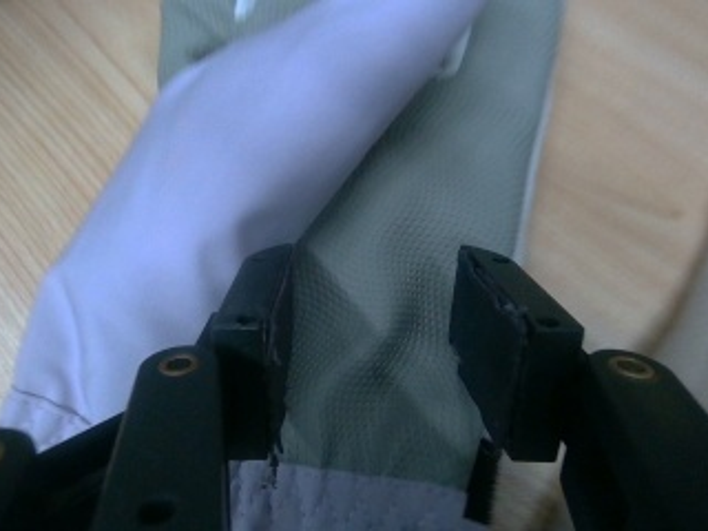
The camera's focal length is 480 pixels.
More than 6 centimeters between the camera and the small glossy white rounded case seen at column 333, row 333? I can't find the small glossy white rounded case in this picture.
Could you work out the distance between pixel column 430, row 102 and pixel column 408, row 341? 5.7 centimeters
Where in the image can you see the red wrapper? No red wrapper in view, so I can't say.
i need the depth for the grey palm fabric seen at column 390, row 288 9.8 centimeters
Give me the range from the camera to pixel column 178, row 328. 8.4 centimeters
